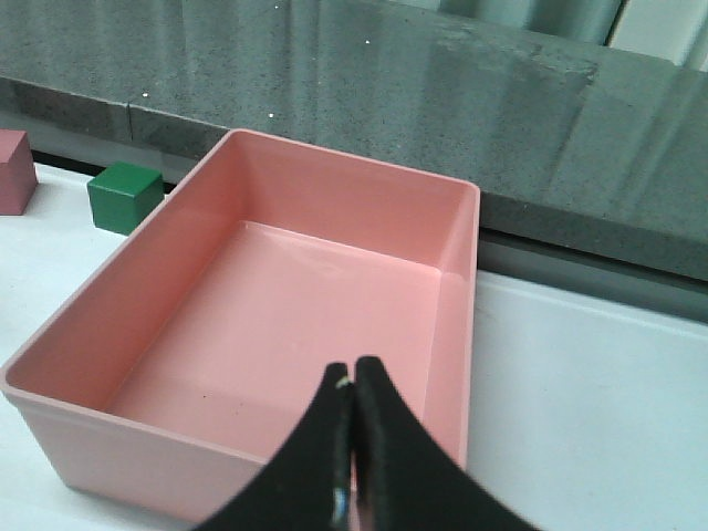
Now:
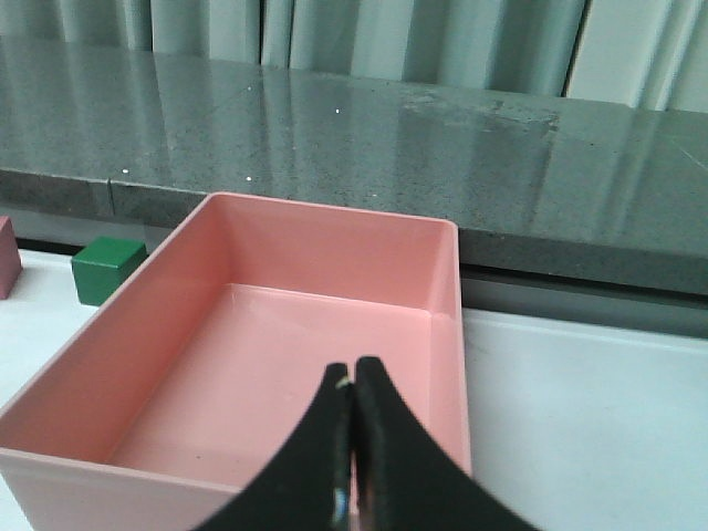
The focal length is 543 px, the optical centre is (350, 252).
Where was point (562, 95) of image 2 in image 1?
[606, 44]
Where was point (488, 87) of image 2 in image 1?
[528, 27]
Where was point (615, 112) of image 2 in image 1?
[658, 69]
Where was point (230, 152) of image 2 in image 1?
[253, 81]
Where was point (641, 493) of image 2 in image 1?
[624, 473]
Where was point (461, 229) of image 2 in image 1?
[484, 193]
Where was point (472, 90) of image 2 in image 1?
[512, 29]
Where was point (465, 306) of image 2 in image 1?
[478, 269]
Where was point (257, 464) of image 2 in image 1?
[260, 409]
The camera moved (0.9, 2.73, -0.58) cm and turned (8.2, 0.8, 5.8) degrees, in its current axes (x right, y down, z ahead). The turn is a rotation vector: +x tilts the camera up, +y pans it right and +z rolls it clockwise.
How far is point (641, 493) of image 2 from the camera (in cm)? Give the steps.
In image 1: (624, 473)
Lens distortion: small
With the camera's turn undone = (624, 473) rotated by (-8.2, -0.8, -5.8) degrees = (659, 536)
Shift in y = 536 - 493 = 43 px
Pixels from centre = 536 - 252 = 284 px
Depth = (focal length * move down - pixels from centre * move ahead) / shift = (543 * 2.73 - 284 * (-0.58)) / 43 = (1482.39 - (-164.72)) / 43 = 1647.11 / 43 = 38.3 cm
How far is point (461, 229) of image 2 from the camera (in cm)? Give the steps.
In image 1: (484, 193)
Lens distortion: small
With the camera's turn undone = (484, 193) rotated by (-8.2, -0.8, -5.8) degrees = (472, 258)
Shift in y = 258 - 229 = 29 px
Pixels from centre = 258 - 252 = 6 px
Depth = (focal length * move down - pixels from centre * move ahead) / shift = (543 * 2.73 - 6 * (-0.58)) / 29 = (1482.39 - (-3.48)) / 29 = 1485.87 / 29 = 51.2 cm
